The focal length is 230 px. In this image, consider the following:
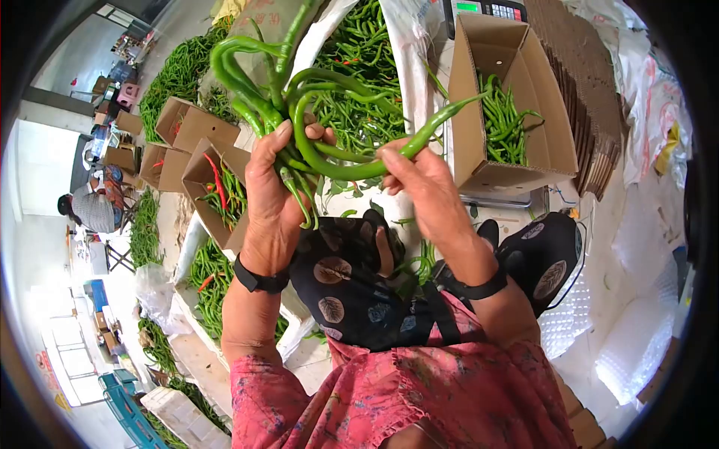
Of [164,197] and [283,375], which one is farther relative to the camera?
[164,197]

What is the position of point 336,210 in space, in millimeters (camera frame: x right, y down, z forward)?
(-52, -6, 823)

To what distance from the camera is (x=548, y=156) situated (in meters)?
0.339

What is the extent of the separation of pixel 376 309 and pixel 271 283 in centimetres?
25.9

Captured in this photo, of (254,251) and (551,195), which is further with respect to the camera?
(551,195)

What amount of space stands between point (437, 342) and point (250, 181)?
0.365 meters

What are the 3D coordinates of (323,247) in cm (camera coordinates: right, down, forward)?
(-4.1, 5.4, 34.5)

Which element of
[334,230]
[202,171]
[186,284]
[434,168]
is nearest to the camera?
[434,168]

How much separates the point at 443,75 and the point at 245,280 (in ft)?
3.005

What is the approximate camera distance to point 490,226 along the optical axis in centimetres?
65.3

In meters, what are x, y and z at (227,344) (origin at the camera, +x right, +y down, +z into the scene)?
(-0.176, 0.189, 0.252)

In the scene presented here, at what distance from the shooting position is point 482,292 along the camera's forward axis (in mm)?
244

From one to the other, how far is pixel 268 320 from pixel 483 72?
747 mm

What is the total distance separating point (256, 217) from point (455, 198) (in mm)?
204

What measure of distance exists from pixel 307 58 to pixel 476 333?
0.845 m

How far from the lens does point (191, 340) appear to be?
919mm

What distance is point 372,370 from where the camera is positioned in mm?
250

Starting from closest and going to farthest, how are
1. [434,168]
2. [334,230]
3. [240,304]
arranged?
[434,168], [240,304], [334,230]

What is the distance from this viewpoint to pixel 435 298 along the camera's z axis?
1.418 feet

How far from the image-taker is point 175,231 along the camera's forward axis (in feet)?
3.500

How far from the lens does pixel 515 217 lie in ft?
2.083

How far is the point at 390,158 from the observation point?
0.232 metres
